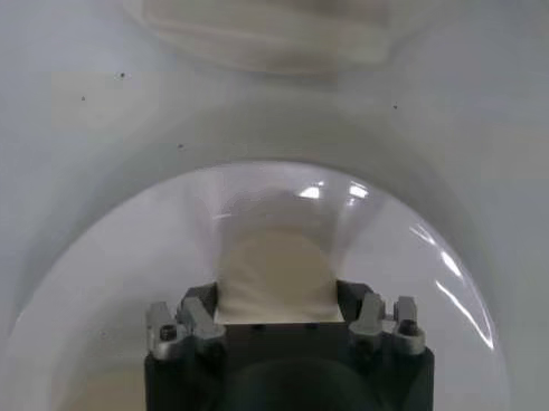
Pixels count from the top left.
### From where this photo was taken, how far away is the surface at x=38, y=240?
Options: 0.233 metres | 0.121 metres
0.233 metres

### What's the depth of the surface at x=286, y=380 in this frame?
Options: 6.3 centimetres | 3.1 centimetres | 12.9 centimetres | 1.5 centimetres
12.9 centimetres

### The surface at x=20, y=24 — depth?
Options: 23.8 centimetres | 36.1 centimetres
23.8 centimetres

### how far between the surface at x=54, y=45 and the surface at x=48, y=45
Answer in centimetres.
0.3 centimetres

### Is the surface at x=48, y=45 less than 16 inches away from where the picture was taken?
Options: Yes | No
Yes

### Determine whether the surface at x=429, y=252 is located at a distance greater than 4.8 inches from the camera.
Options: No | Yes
Yes

